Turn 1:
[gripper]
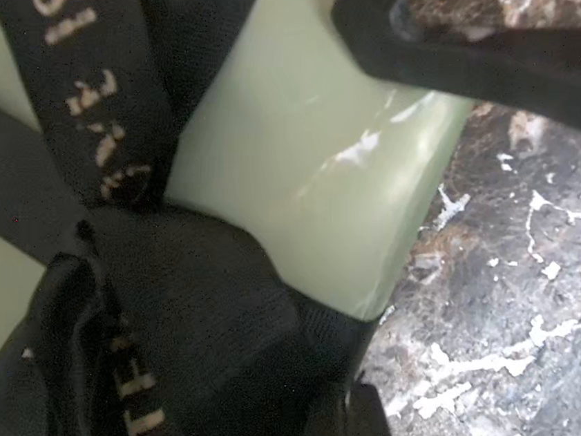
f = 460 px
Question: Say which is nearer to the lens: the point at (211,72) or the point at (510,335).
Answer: the point at (211,72)

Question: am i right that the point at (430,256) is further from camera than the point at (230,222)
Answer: yes

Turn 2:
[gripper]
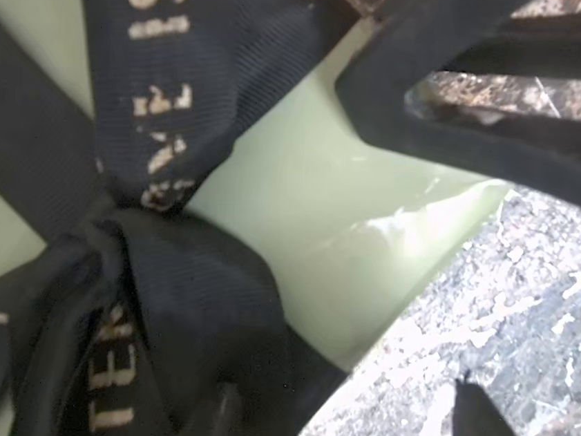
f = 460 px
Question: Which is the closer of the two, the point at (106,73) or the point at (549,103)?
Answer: the point at (106,73)

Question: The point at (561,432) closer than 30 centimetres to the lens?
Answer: yes

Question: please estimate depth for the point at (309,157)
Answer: ~9.4 centimetres

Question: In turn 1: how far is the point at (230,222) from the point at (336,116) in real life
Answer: ~2.9 centimetres

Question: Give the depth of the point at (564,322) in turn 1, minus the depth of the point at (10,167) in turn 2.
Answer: 4.1 centimetres

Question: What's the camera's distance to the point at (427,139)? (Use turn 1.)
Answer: ~8.5 centimetres

